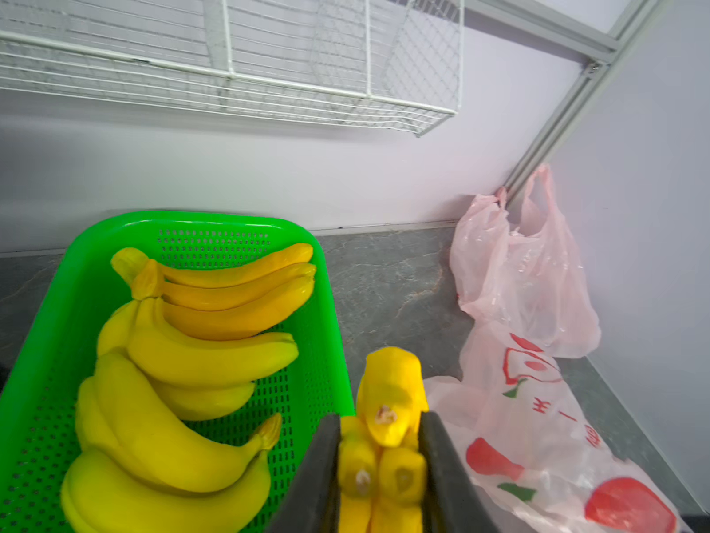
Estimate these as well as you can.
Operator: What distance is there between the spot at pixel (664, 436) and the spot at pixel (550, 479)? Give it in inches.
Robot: ~21.2 inches
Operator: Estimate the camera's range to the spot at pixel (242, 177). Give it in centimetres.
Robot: Maybe 47.2 centimetres.
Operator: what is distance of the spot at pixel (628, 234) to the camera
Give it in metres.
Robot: It's roughly 0.541 metres from the lens.
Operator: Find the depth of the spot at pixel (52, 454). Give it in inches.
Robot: Approximately 10.1 inches.
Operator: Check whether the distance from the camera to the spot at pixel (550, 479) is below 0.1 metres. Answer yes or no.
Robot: No
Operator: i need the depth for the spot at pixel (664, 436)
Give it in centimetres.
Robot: Around 50.4 centimetres.
